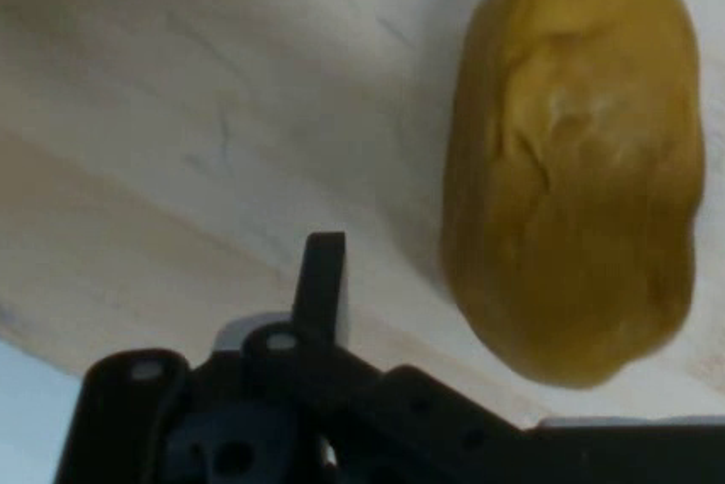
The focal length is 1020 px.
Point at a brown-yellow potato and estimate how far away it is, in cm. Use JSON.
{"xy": [576, 160], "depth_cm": 20.2}
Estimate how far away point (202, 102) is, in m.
0.24
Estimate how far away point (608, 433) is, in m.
0.12
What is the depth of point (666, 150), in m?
0.20
